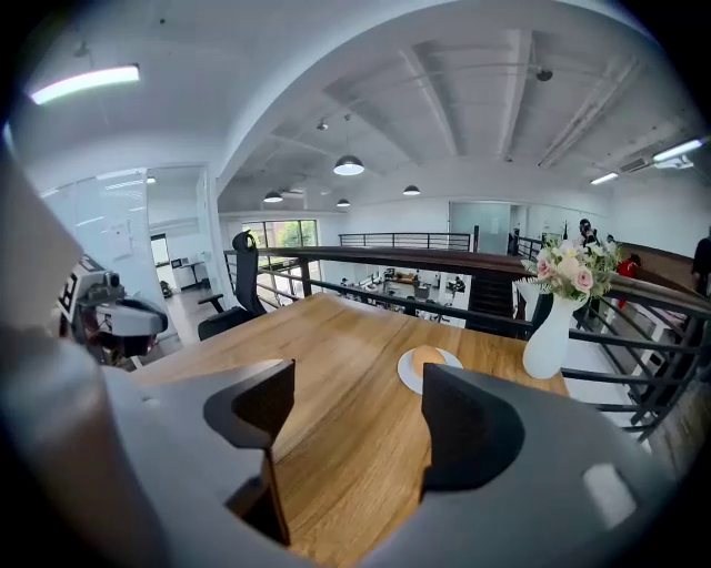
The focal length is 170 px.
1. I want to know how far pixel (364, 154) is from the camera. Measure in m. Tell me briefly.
4.55 m, roughly.
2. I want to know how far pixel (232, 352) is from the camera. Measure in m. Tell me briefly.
0.45 m, roughly.
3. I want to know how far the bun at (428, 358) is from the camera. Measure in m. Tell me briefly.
0.33 m, roughly.
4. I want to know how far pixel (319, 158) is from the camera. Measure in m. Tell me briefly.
4.50 m, roughly.
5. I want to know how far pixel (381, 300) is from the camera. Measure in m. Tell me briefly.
0.81 m, roughly.
